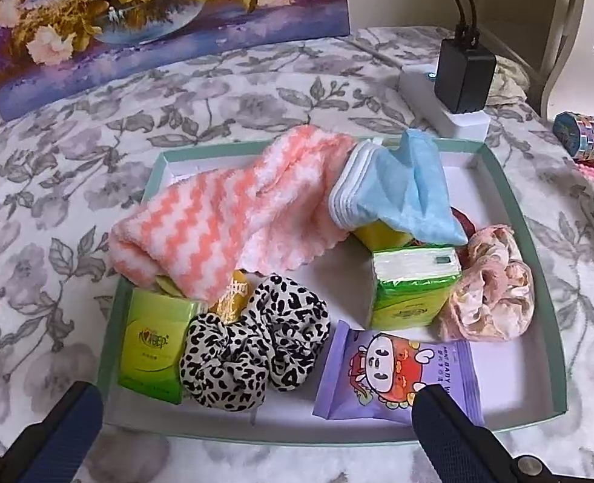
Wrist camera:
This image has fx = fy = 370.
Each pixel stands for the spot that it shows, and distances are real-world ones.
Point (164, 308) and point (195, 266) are 3.1 cm apart.
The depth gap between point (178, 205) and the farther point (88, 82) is 25.3 cm.
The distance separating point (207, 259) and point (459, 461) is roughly 17.2 cm.
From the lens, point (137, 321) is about 20.9 cm away.
